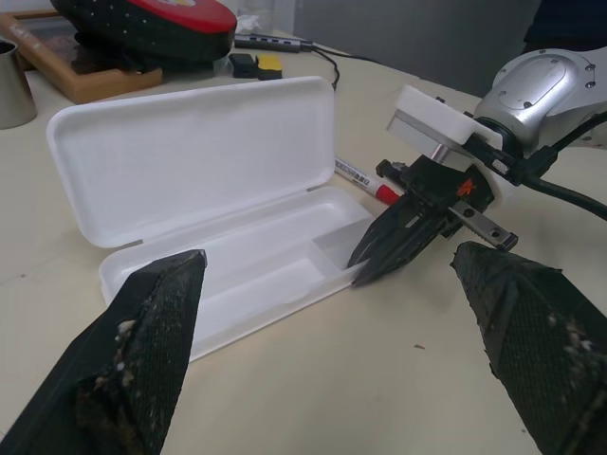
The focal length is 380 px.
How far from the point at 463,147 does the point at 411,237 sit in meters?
0.073

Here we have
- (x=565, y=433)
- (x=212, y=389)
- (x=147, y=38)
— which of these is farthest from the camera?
(x=147, y=38)

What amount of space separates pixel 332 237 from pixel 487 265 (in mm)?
215

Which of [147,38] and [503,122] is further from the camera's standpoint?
[147,38]

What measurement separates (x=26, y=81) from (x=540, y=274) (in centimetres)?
50.8

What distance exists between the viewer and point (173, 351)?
0.076 m

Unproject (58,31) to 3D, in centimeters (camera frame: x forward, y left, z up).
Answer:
(48.5, 32.2, 26.1)

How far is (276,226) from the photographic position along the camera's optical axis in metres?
0.307

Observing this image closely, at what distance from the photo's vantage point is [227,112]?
0.861ft

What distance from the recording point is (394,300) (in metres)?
0.261

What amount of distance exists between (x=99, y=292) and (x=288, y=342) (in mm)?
128

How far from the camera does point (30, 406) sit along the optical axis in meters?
0.055

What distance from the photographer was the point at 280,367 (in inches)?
8.48

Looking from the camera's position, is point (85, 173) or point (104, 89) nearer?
point (85, 173)

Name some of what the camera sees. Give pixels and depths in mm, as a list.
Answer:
- pencil case (218, 246): 281 mm

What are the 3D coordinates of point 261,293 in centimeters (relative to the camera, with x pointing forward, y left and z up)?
(25.3, 2.8, -4.3)

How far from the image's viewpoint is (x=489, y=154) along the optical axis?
196 mm

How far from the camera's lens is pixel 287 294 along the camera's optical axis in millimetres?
250
